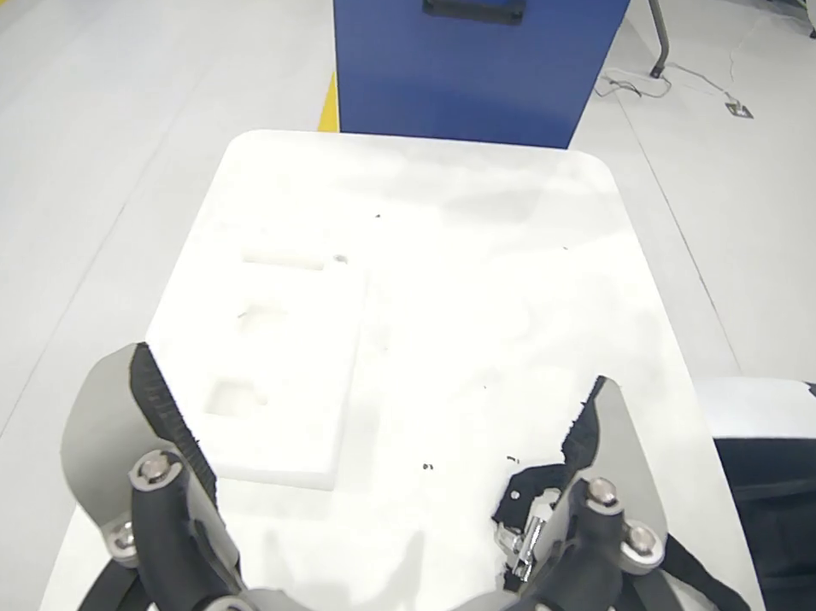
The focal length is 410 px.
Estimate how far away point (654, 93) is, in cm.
199.2
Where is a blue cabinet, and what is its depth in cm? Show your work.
Position in the image: (474, 28)
Endpoints: (334, 22), (619, 25)
Apparent span = √((619 − 334)² + (25 − 22)²) = 285 px
True span ≈ 40.5 cm
Depth = focal length × true span / apparent span = 410 × 40.5 / 285 = 58.3 cm
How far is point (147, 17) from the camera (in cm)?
223.1
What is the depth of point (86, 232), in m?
1.364
